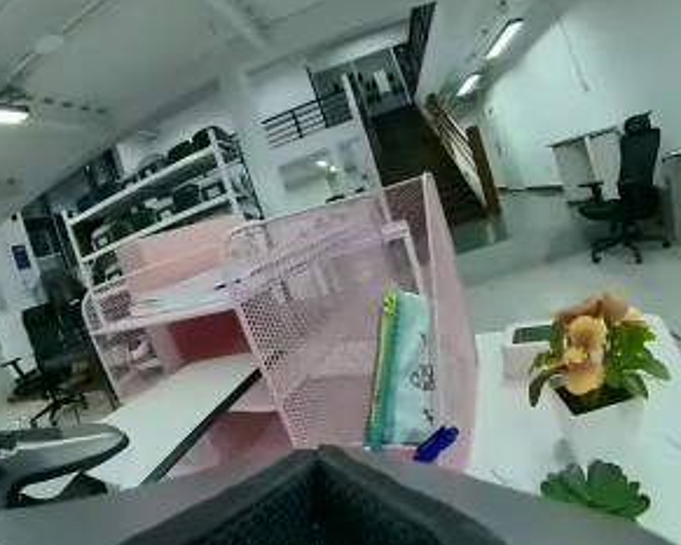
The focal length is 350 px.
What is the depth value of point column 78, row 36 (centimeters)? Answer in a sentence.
The range from the camera to point column 78, row 36 is 190.9 cm.
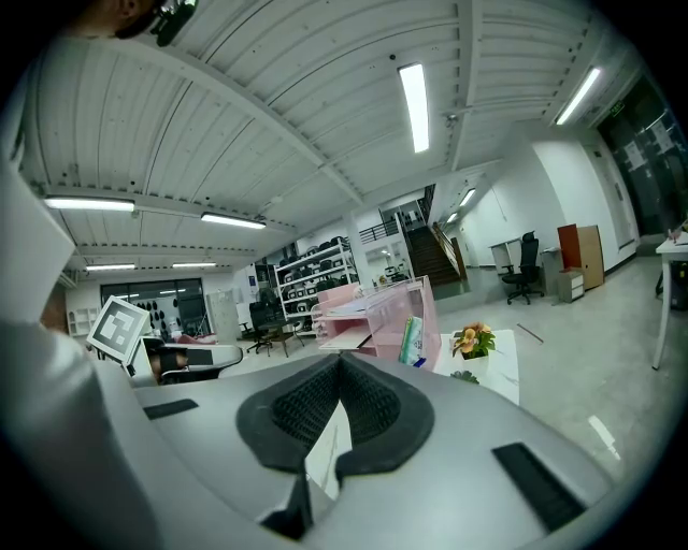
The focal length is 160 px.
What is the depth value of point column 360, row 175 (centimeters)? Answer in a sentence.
The range from the camera to point column 360, row 175 is 269.5 cm.
